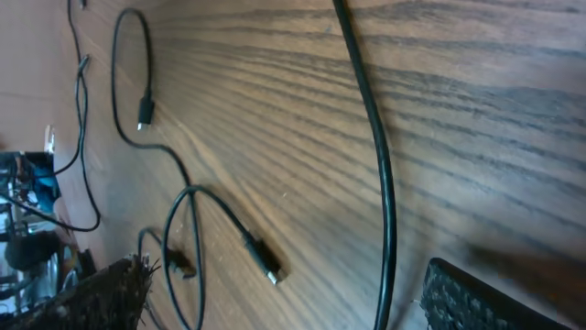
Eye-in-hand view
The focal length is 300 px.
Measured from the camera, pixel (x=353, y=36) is 0.13 m away.
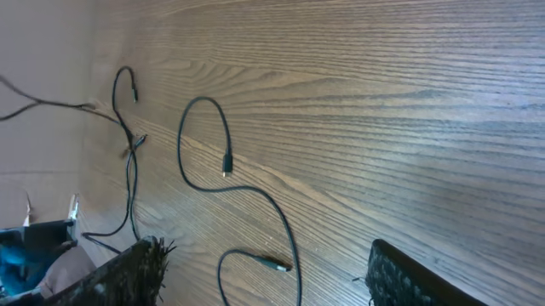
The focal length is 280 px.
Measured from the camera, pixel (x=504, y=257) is 0.21 m away.
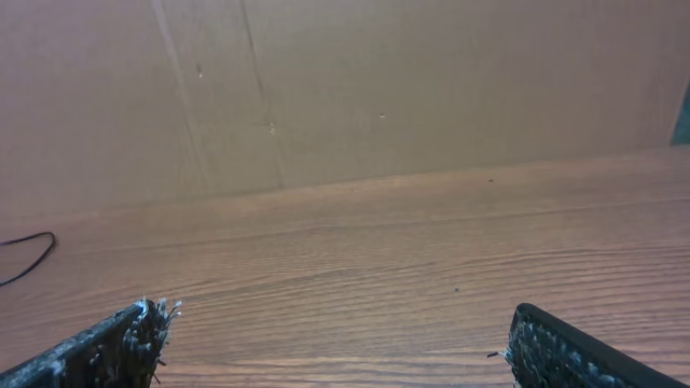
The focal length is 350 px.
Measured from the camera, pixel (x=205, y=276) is 0.44 m away.
